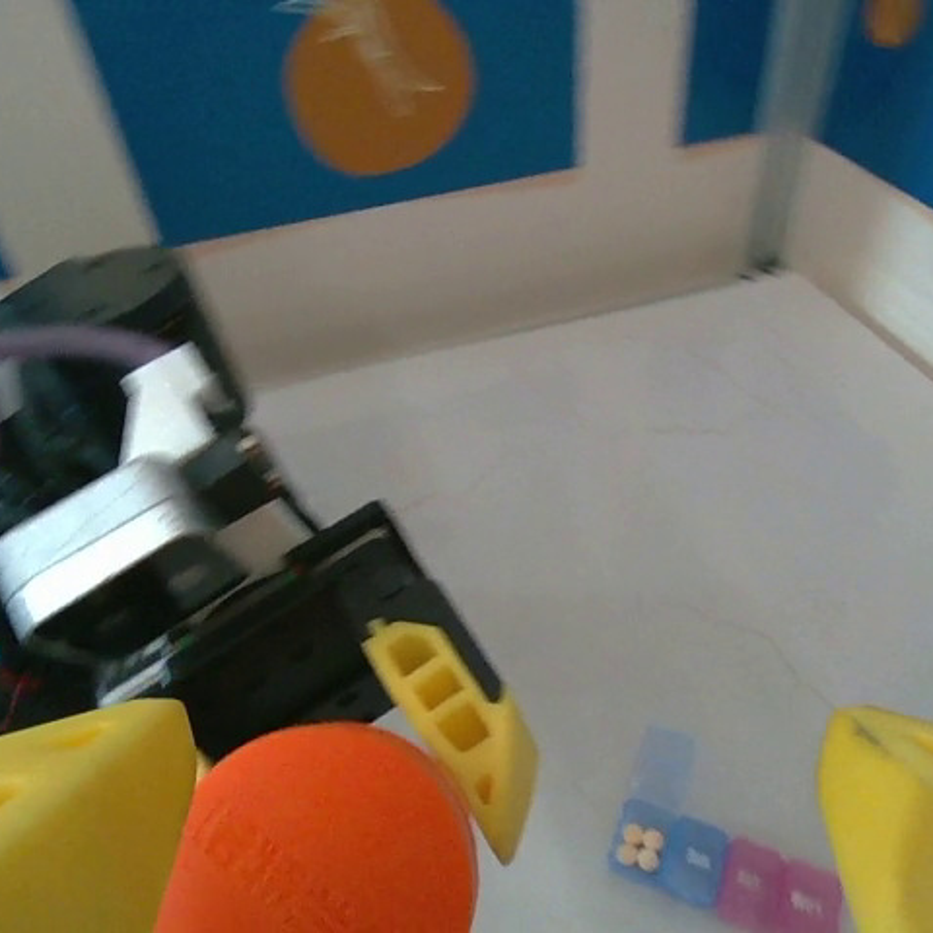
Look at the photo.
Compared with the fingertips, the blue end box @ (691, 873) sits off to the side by 97 mm to the right.
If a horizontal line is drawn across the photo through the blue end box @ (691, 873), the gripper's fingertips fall above it.
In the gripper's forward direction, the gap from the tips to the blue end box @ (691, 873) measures 187 mm.
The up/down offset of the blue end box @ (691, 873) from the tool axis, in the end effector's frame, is 291 mm down.
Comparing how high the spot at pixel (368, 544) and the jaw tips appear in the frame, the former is higher.
